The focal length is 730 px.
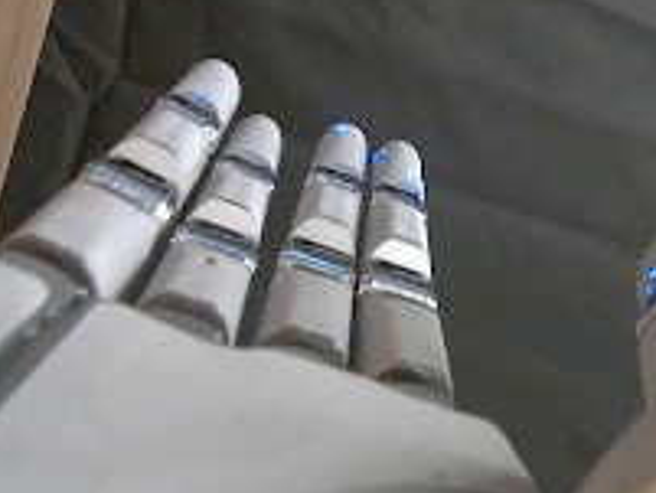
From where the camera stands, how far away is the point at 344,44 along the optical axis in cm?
64.5

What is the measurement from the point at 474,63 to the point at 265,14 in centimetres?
19.5

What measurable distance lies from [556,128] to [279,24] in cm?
28.0

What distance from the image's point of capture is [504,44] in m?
0.657

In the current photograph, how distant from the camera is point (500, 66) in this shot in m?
0.663

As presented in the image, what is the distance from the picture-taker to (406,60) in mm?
654

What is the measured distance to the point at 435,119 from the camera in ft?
2.205

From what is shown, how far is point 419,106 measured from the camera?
0.667m

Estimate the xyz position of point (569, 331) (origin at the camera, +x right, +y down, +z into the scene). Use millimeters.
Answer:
(258, 81, 753)

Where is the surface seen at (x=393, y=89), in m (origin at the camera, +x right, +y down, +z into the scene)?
(0.063, -0.135, 0.661)

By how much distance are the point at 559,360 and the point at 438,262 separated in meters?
0.173

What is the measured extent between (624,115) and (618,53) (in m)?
0.058

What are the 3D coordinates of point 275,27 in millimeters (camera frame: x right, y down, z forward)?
(-42, -179, 636)

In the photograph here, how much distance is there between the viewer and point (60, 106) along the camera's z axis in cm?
64.6

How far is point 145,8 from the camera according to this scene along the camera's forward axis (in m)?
0.625

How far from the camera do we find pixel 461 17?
646 mm
